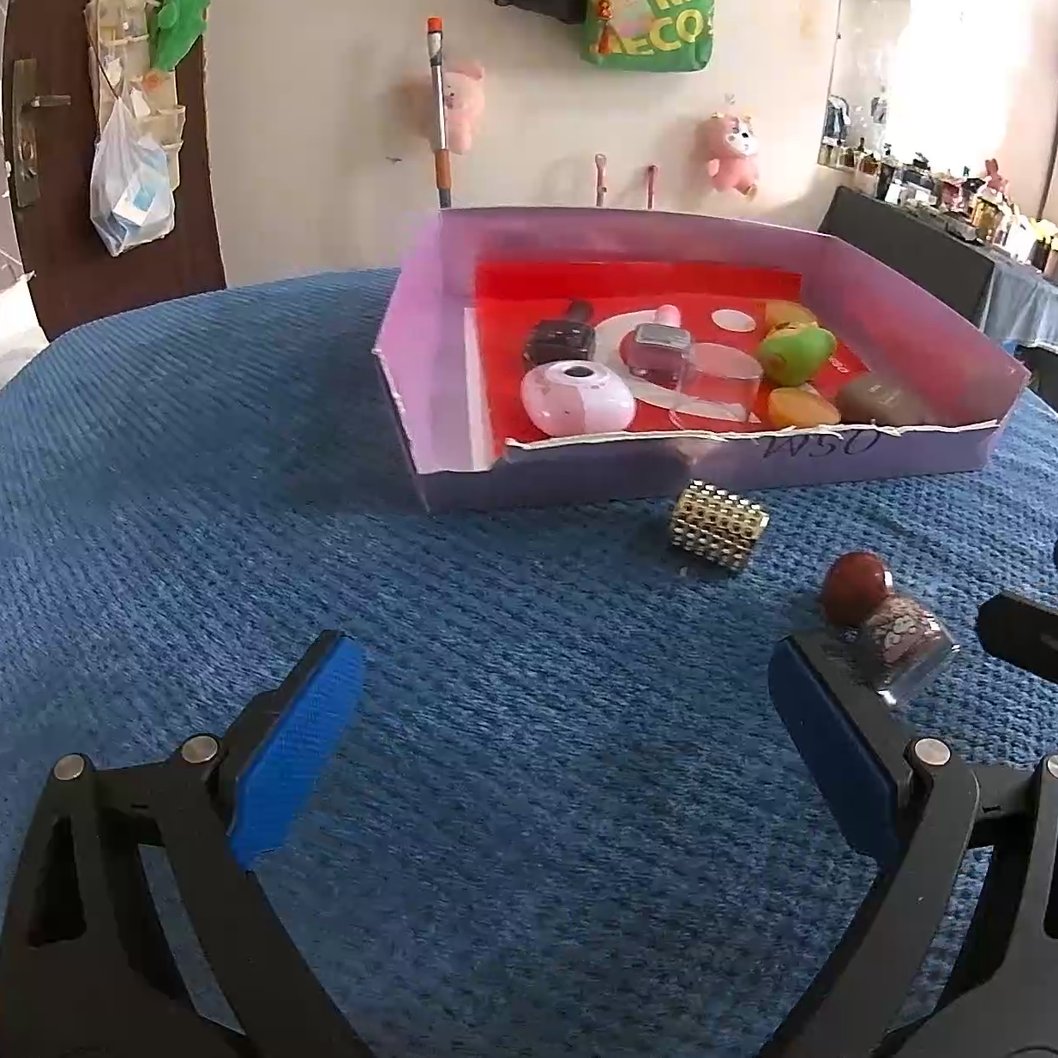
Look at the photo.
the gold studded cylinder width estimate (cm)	3.1
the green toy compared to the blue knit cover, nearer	blue knit cover
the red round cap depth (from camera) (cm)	15.4
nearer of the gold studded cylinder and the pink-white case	gold studded cylinder
